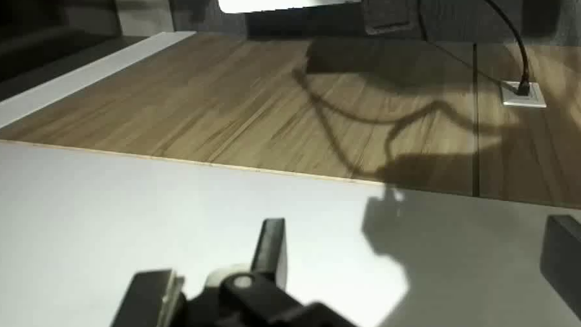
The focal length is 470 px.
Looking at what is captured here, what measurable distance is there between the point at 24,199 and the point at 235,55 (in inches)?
30.23

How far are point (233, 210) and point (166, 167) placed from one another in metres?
0.185

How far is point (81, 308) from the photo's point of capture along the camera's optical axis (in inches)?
20.97

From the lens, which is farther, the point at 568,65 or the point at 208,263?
the point at 568,65

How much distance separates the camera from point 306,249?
59.2 cm

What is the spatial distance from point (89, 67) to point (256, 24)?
522 mm

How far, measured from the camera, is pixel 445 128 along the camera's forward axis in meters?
0.860

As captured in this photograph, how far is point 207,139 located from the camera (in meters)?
0.884

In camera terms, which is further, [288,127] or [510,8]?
[510,8]

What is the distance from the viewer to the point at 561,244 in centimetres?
14.2

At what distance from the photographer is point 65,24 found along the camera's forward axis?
61.80 inches

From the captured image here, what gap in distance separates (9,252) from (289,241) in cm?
35.6

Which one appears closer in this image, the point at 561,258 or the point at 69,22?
the point at 561,258

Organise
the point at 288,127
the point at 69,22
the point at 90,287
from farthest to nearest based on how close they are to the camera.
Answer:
1. the point at 69,22
2. the point at 288,127
3. the point at 90,287

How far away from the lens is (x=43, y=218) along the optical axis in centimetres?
69.4

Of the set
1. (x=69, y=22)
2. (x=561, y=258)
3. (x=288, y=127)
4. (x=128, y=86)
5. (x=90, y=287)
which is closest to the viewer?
(x=561, y=258)

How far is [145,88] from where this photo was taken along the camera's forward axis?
1163 mm

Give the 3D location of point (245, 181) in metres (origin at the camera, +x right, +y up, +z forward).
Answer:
(-0.069, -0.028, 0.743)

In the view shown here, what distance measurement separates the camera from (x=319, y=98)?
3.387 feet

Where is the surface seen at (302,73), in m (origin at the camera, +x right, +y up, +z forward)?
(0.032, 0.224, 1.191)

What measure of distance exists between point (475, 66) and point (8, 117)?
1.066 m

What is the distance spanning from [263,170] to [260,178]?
2.7 cm

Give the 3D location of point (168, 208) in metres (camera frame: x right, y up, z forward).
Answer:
(-0.173, -0.065, 0.694)
